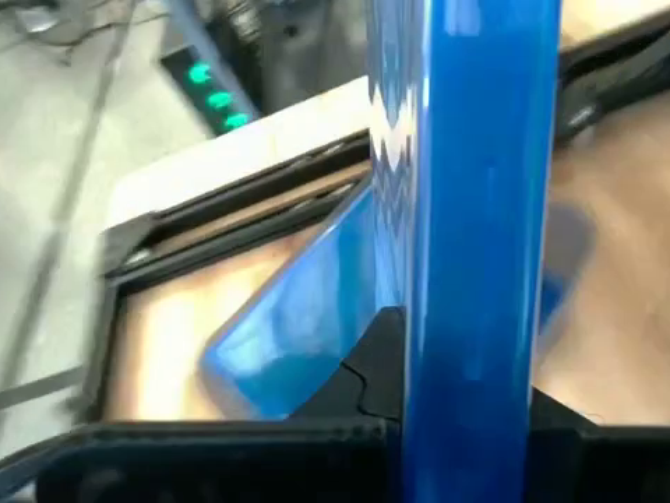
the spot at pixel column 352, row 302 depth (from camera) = 20.3 cm.
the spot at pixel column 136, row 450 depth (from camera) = 3.5 cm.
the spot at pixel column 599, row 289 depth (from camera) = 26.8 cm.
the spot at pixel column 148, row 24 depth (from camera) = 351.9 cm.
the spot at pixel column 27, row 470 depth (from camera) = 31.5 cm.
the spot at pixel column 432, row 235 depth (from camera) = 5.2 cm.
